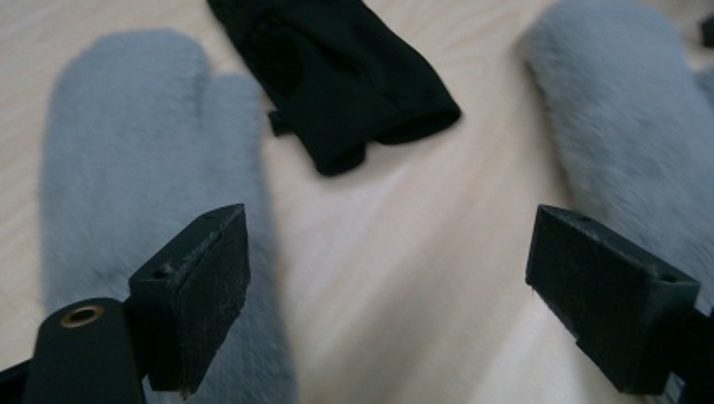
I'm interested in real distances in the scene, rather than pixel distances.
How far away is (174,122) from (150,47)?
0.054 meters

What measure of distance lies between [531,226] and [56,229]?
0.699 feet

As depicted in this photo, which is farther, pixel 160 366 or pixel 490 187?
pixel 490 187

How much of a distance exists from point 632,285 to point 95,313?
9.1 cm

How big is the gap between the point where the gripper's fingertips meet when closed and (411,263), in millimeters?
58

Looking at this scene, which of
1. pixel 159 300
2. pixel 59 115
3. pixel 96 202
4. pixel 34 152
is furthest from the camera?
pixel 34 152

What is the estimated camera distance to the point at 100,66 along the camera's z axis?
189 mm

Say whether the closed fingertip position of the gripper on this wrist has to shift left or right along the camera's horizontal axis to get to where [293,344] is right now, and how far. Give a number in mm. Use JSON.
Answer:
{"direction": "left", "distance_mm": 36}

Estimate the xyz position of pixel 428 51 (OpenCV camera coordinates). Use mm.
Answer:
(46, -98, 236)

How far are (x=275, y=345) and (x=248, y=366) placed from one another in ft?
0.038

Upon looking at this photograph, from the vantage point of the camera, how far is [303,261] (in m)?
0.167

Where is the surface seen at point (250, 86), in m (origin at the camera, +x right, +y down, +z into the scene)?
(-0.058, -0.063, 0.197)

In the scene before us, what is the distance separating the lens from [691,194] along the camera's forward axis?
153mm

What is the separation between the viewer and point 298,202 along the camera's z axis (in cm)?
18.1

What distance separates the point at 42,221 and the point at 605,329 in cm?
21.0

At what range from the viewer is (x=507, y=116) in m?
0.206

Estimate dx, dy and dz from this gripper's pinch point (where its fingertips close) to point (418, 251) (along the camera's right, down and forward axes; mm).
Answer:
(19, 15, 55)

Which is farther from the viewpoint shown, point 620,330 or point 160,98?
point 160,98

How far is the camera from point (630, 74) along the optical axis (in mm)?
181

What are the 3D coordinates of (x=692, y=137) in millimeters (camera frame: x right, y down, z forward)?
(152, -30, 165)

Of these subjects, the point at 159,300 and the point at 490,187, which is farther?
the point at 490,187

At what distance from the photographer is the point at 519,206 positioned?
0.178 meters

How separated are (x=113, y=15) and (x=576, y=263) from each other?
32.4cm

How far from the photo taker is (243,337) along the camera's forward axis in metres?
0.128

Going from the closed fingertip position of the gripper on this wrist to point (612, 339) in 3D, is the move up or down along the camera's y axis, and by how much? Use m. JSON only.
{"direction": "down", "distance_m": 0.018}

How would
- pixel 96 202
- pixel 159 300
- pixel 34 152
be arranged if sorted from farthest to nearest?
pixel 34 152 > pixel 96 202 > pixel 159 300

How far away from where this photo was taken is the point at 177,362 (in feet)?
0.207
